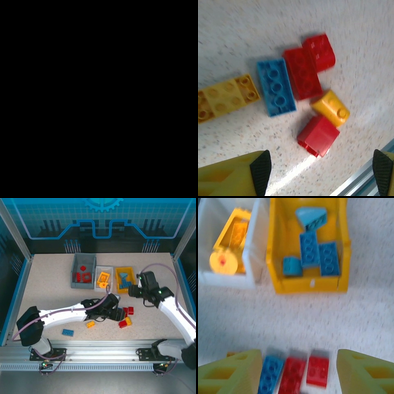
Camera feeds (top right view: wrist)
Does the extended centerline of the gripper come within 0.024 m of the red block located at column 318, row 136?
no
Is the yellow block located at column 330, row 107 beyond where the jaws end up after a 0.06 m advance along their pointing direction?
yes
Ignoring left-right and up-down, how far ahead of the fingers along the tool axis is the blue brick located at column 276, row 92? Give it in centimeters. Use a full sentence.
Projected onto the approach axis, the distance from the fingertips to the blue brick located at column 276, row 92 comes to 10.0 cm.
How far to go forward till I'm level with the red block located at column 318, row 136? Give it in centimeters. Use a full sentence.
To be level with the red block located at column 318, row 136, the gripper must still advance 8.4 cm.
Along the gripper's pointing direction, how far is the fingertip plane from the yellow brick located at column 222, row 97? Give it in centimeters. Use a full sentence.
Looking down the gripper's axis, the fingertips are behind the yellow brick located at column 222, row 97 by 7.8 cm.
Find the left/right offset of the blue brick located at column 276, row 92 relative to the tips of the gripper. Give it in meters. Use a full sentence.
Compared with the fingertips, the blue brick located at column 276, row 92 sits off to the side by 0.053 m to the left.
